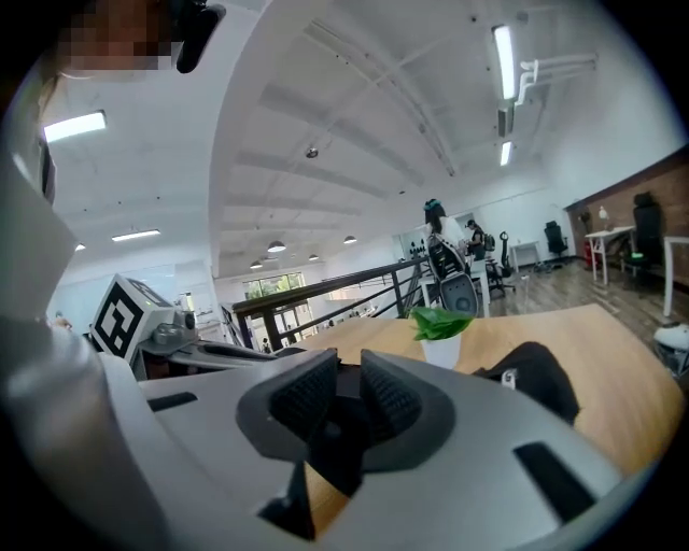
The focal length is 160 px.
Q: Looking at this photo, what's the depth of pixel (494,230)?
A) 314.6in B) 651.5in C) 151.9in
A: C
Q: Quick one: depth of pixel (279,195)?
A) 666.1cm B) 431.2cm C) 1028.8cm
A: B
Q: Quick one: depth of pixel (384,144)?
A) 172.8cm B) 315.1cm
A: B
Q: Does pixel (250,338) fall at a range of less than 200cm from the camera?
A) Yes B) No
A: A
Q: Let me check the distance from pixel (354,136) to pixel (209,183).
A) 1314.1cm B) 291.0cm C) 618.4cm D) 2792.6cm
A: B
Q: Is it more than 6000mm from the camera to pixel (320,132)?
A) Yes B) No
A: B
